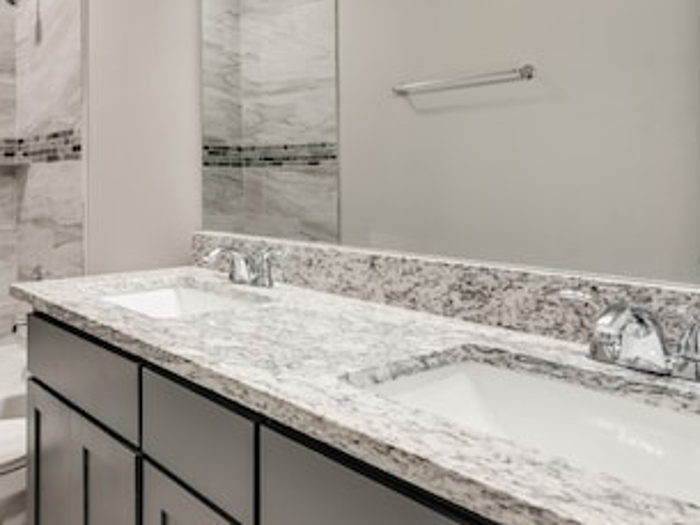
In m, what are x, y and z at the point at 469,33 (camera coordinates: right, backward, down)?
(0.22, -1.29, -0.45)

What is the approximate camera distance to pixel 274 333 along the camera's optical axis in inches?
43.1

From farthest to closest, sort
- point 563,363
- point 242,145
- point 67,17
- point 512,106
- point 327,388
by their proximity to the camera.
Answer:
point 67,17 → point 242,145 → point 512,106 → point 563,363 → point 327,388

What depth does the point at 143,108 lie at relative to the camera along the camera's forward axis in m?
2.07

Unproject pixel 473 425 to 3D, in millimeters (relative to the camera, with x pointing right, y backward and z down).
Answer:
(165, -1020, 230)

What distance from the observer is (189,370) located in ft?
3.00

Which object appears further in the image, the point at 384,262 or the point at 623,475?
the point at 384,262

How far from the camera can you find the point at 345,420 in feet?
2.37

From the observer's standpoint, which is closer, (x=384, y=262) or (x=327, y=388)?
(x=327, y=388)

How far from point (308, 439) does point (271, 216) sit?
1.00 m

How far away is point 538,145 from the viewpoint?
1.22 m

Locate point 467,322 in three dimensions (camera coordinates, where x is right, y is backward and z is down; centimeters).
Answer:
(20, -127, 10)

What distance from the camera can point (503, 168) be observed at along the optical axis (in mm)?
1266

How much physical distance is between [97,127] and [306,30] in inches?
43.6

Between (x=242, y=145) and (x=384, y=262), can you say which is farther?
(x=242, y=145)

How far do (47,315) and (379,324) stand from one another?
2.38 ft

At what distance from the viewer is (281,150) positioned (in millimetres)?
1693

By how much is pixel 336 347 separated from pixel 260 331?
0.15 meters

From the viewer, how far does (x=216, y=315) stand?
122 cm

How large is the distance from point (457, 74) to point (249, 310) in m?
0.63

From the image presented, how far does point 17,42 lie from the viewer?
9.26 feet

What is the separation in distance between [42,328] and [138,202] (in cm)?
84

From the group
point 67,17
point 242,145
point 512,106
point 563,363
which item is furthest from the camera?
point 67,17
